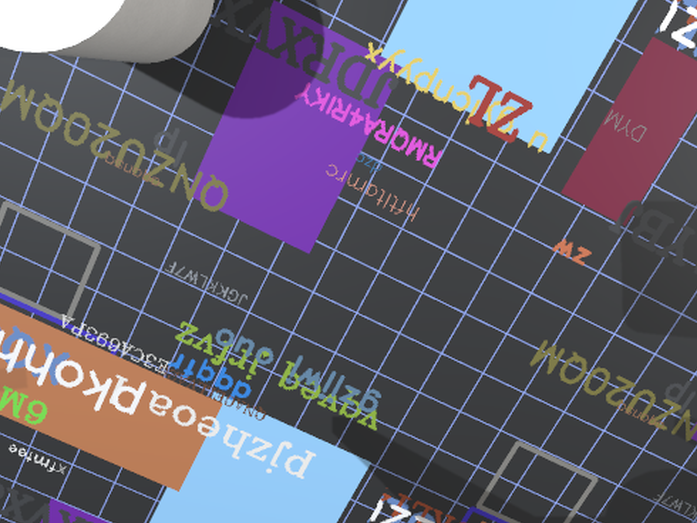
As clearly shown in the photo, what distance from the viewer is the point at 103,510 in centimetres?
19.3

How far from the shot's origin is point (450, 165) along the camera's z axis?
16.5 cm

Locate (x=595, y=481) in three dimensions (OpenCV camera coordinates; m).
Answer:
(0.071, 0.063, 0.189)

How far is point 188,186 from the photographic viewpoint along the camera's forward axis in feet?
0.55

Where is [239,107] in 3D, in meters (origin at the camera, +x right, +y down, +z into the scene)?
(-0.027, -0.039, 0.161)

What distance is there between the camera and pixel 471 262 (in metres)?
0.17

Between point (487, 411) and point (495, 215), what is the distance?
0.06 m

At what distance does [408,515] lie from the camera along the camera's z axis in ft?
0.63

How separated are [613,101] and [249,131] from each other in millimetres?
91

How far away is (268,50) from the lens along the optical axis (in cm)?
15.8

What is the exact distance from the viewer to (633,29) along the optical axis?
0.16 m

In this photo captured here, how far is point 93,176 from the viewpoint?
0.545ft

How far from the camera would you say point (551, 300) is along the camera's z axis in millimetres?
174

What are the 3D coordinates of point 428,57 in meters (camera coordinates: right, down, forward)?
(0.020, -0.050, 0.158)

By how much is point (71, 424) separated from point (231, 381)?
0.157ft

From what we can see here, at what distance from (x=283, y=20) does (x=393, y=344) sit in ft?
0.29
